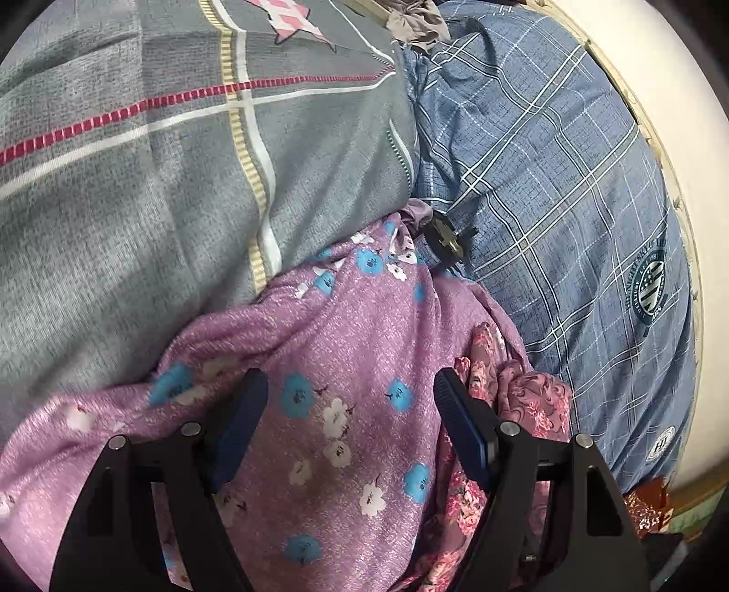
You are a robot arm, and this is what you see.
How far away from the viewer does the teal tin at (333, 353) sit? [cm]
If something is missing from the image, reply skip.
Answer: skip
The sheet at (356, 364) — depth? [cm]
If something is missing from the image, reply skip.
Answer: approx. 17.2 centimeters
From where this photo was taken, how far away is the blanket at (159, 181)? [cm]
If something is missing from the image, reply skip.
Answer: approx. 8.1 centimeters
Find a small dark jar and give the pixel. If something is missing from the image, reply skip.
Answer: skip
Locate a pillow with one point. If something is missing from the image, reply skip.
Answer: (569, 205)
